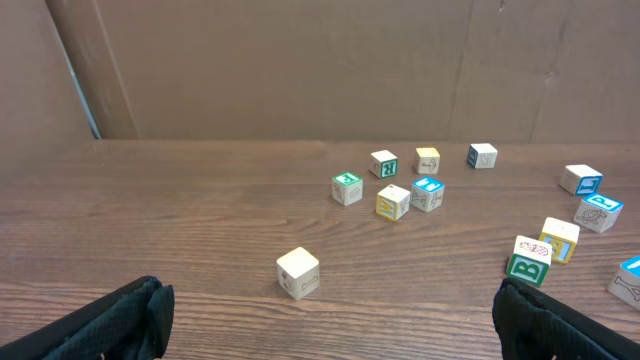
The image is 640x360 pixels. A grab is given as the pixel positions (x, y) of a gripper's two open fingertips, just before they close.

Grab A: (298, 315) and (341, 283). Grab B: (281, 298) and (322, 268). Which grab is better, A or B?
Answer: B

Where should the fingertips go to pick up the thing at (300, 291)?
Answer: [[276, 294], [320, 267]]

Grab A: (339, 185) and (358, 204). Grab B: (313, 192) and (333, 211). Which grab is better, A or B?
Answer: A

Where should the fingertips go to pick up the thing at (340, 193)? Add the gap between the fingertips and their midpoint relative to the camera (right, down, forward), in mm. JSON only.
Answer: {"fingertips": [[325, 193], [369, 194]], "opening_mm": 59, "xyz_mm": [36, 17, 442]}

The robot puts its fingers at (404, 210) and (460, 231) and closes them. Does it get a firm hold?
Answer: No

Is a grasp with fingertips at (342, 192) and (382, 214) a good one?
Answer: No

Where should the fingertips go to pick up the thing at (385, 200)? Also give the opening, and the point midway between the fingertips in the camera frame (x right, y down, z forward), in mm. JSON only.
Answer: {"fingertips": [[373, 195], [417, 222]], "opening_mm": 76, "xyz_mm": [92, 34, 410]}

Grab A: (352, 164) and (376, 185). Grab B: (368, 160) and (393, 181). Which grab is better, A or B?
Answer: B

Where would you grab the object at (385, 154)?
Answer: [[363, 168], [403, 171]]

